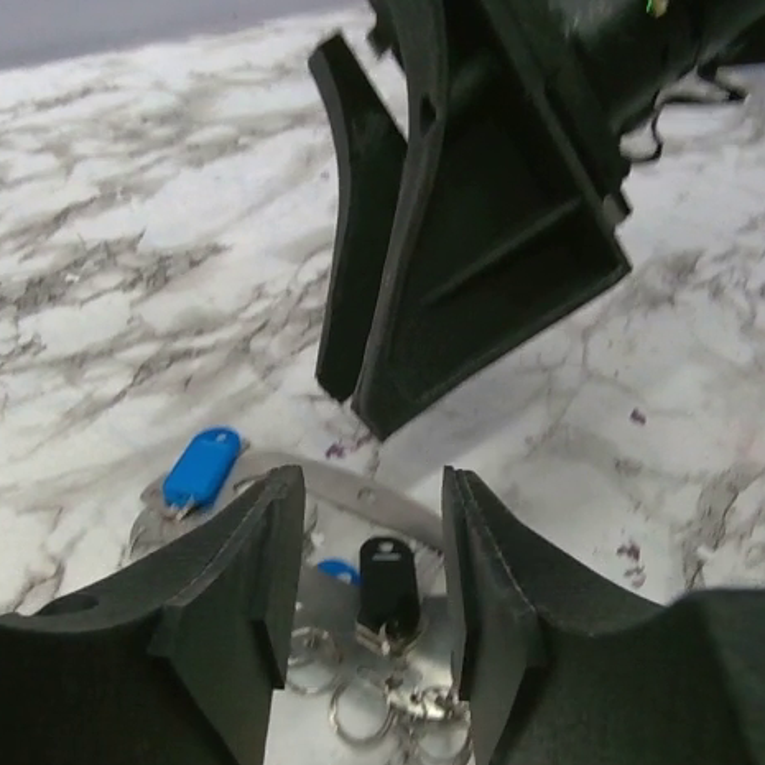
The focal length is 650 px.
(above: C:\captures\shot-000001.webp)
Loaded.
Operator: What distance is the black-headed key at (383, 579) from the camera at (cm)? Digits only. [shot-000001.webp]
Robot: 24.5
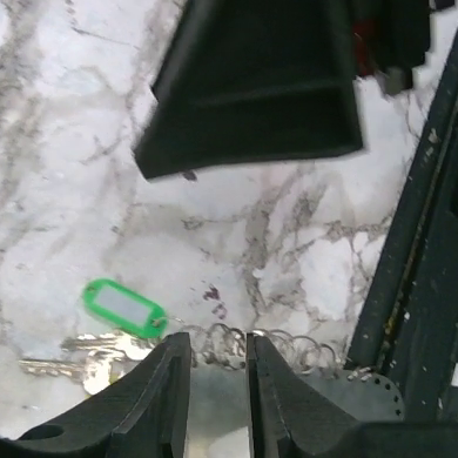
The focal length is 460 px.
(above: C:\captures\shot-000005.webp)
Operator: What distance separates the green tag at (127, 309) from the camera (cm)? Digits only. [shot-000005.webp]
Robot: 25.9
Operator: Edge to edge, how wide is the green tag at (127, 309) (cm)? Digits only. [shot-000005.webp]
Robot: 2.2
